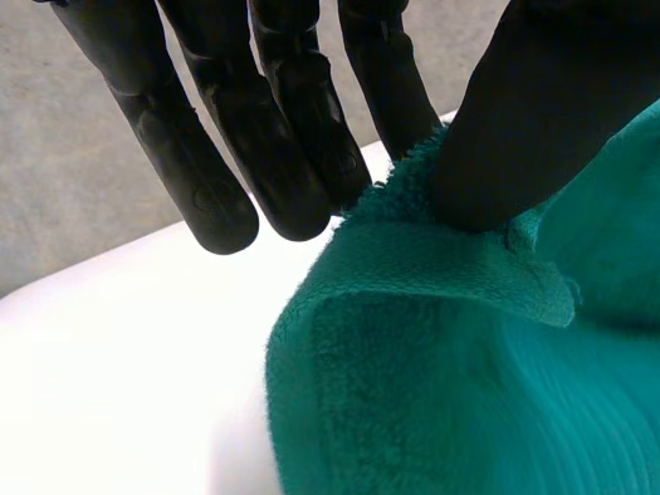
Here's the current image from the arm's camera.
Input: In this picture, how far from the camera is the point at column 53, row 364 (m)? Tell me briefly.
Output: About 0.402 m from the camera.
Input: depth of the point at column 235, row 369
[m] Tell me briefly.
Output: I'd say 0.302 m.
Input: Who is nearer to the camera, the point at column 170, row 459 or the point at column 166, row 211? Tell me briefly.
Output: It's the point at column 170, row 459.
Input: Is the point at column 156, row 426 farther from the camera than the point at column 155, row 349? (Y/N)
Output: N
